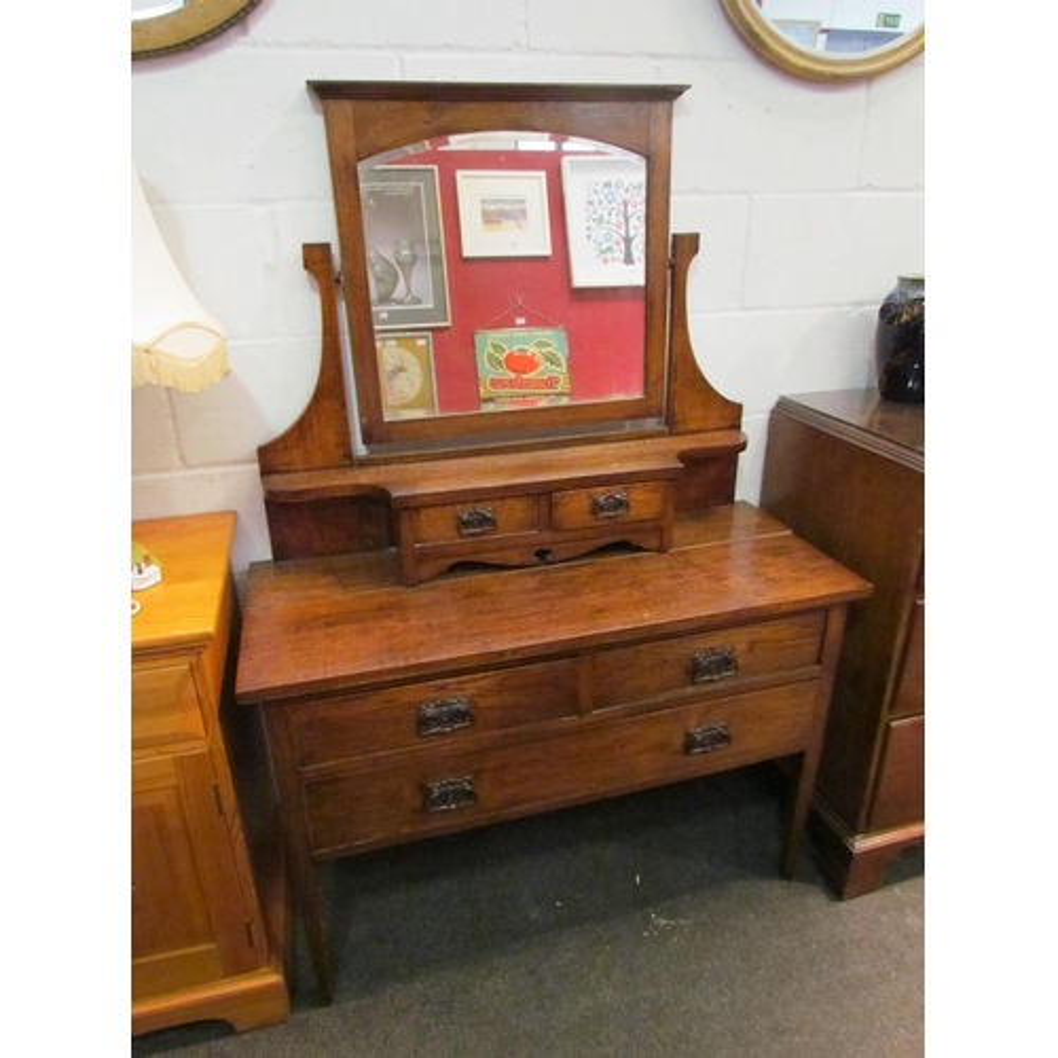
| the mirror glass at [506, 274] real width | 49 cm. |
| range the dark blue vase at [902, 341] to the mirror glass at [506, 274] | 76 cm. |
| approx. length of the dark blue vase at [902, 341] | 24 cm. |
